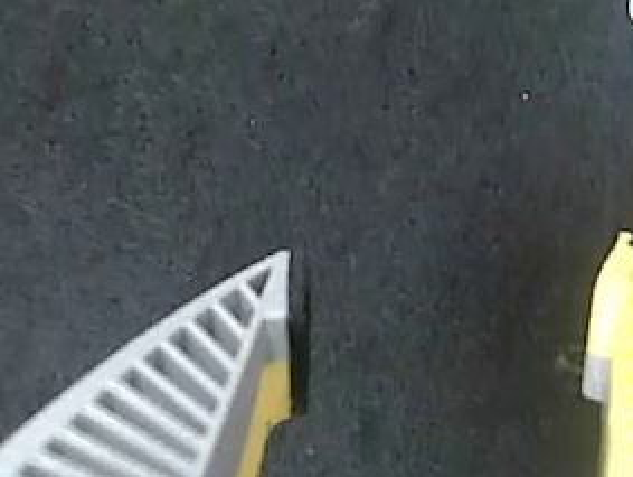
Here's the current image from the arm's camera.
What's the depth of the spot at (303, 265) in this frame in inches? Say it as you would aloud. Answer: seven inches
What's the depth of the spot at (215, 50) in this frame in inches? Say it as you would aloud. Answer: seven inches
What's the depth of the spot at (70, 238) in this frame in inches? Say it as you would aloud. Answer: seven inches
